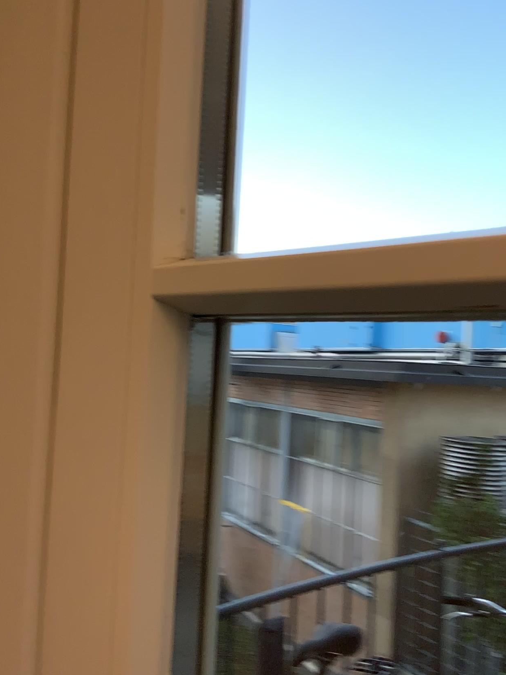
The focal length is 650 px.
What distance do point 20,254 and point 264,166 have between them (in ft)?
1.53

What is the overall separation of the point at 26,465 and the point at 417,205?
95 cm

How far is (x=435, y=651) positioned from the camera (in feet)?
4.14

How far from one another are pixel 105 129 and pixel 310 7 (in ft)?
2.02

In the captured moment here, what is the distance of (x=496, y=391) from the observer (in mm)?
1442

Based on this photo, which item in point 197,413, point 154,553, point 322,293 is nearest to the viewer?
point 322,293

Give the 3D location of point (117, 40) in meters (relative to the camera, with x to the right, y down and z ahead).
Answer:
(-0.08, -0.18, 0.39)

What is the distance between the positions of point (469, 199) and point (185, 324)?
1.16 m

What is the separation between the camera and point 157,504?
0.35 meters

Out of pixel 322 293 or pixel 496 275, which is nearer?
pixel 496 275

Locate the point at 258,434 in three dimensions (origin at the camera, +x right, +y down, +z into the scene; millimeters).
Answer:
(7, 121, 808)

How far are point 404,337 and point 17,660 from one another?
37.4 inches

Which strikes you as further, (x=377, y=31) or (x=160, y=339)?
(x=377, y=31)

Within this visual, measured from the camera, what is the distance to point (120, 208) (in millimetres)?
376

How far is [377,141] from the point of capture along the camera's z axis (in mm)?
1059

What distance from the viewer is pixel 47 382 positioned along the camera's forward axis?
41 cm

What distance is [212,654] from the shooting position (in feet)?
1.31

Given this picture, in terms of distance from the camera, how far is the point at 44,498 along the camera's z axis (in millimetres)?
406

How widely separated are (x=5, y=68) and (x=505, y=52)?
1349mm

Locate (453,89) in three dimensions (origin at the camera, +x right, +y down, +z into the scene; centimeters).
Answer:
(40, -49, 130)

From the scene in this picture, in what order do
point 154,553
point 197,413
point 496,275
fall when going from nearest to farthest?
1. point 496,275
2. point 154,553
3. point 197,413

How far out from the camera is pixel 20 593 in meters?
0.41

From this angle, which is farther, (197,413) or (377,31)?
(377,31)
